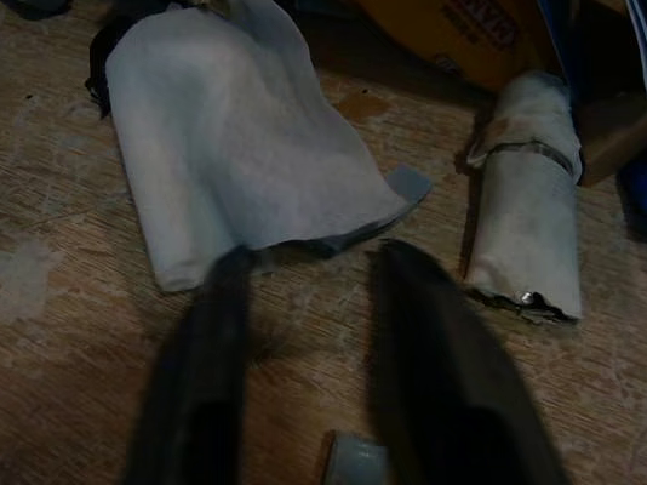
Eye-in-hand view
To grasp the rolled-up scrap, the gripper must open about 2.5 centimetres.
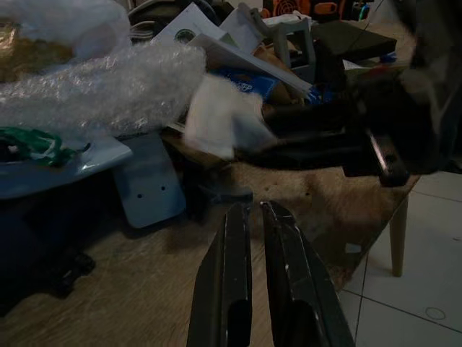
To grasp the tissue, the gripper must open about 5.8 centimetres.
